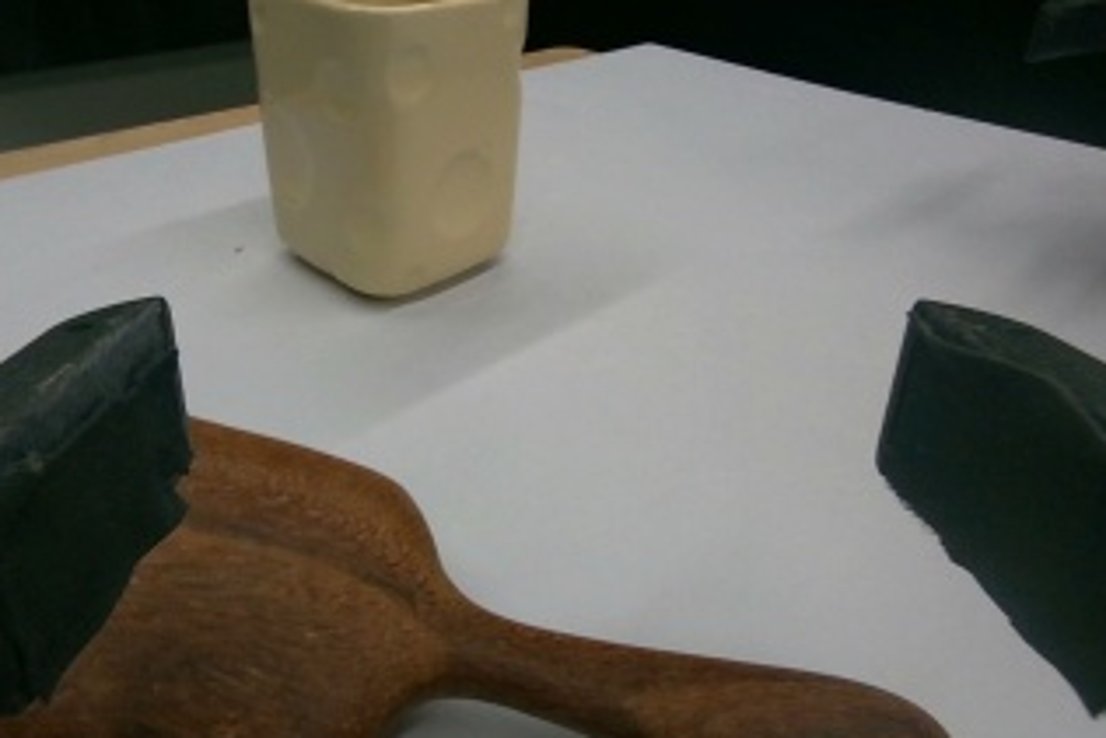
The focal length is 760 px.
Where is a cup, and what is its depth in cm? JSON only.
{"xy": [386, 124], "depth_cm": 25.4}
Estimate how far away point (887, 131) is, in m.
0.516
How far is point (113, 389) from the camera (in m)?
0.078
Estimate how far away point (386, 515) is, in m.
0.164
